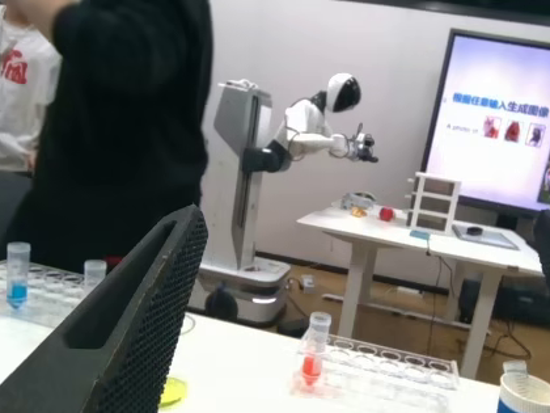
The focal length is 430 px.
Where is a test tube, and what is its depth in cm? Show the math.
Pixel: (17, 248)
Opposite edges: (15, 307), (19, 243)
Size in pixels = sqrt((19 - 15)^2 + (307 - 243)^2) = 64 px
Actual size ≈ 10.9 cm
Distance from the camera = focal length * actual size / size in pixels = 430 * 10.9 / 64 = 73.2 cm
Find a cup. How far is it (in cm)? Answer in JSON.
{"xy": [529, 397], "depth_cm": 58.0}
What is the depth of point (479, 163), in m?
3.027
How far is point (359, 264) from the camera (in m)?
1.982
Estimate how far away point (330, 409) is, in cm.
60.9
